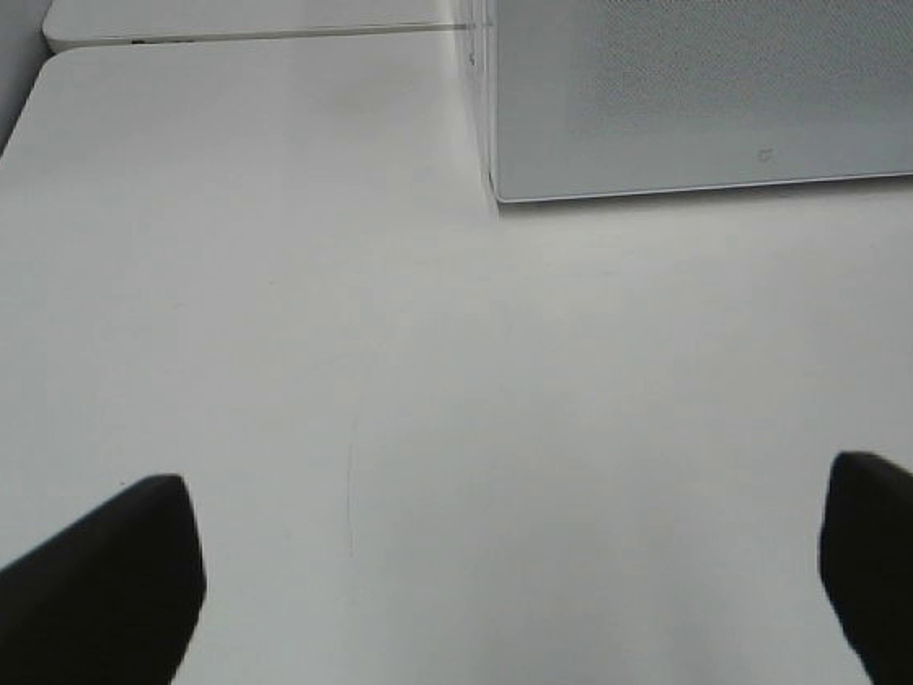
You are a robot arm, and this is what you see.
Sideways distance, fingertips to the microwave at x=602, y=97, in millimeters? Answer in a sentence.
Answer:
Measured sideways from the fingers, the position of the microwave at x=602, y=97 is 56 mm right.
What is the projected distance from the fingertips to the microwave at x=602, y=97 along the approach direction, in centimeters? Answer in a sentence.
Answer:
Looking down the gripper's axis, the fingertips are behind the microwave at x=602, y=97 by 38.4 cm.
